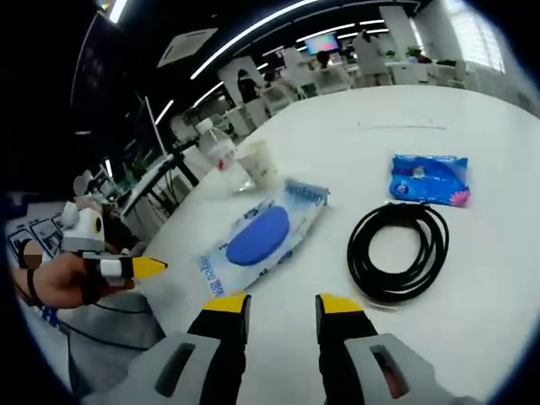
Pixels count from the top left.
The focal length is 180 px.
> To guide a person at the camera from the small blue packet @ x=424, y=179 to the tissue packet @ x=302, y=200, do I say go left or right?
Left
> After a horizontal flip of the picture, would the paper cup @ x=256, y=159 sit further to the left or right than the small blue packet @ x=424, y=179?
Right
